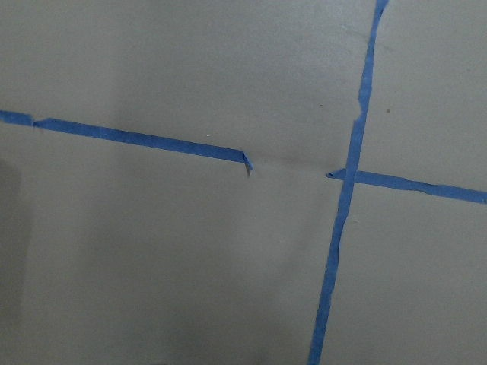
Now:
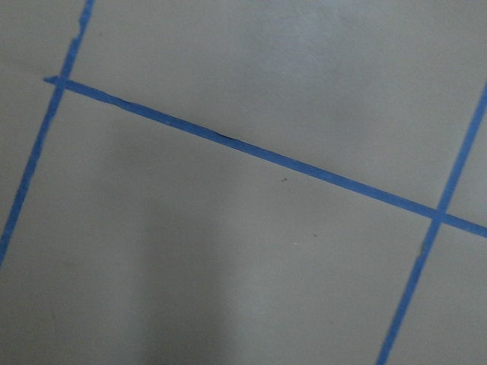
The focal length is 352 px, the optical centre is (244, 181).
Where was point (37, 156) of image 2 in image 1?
[335, 267]
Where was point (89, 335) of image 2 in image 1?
out of view
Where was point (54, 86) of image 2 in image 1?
[342, 181]
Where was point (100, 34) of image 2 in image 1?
[387, 111]
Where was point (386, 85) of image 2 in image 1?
out of view
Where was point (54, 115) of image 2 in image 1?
[347, 215]
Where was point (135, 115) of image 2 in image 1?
[444, 199]
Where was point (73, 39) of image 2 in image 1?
[356, 122]
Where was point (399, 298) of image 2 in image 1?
out of view
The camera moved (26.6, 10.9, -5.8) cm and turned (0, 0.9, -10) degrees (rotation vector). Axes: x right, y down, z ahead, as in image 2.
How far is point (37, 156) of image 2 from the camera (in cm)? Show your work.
Same point in image 1: (335, 267)
Lens distortion: small
Corrected for the turn = (335, 267) rotated by (0, -0.9, 10) degrees = (313, 281)
Parallax in x = 313 - 37 = 276 px
Pixels from centre = 313 - 244 = 69 px
Depth = (focal length * move right - pixels from centre * move ahead) / parallax = (352 * 26.6 - 69 * (-5.8)) / 276 = (9363.2 - (-400.2)) / 276 = 9763.4 / 276 = 35.4 cm
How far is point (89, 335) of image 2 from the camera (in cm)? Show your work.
Same point in image 1: out of view, so can't triangulate
Depth ≈ 35.9 cm
